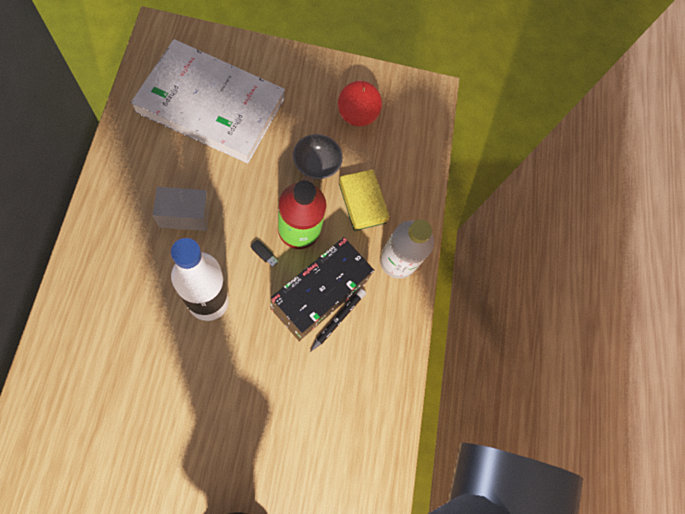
1. Could you check which is nearer to the camera, the bottle @ (x=300, y=214) or point (x=570, y=496)?
point (x=570, y=496)
2. Please identify which of point (x=550, y=511) and the box @ (x=320, y=289) is nearest the camera.
point (x=550, y=511)
3. The marker @ (x=338, y=319) — depth in inches? Round it.
about 31 in
4. Which one is deeper in the image, point (x=669, y=353) or the bowl @ (x=318, y=156)?
the bowl @ (x=318, y=156)
5. distance camera point (x=184, y=205)
Answer in inches. Round it.
about 31 in
6. Which lies at a shorter distance from the camera: point (x=411, y=212) or point (x=312, y=485)?
point (x=312, y=485)
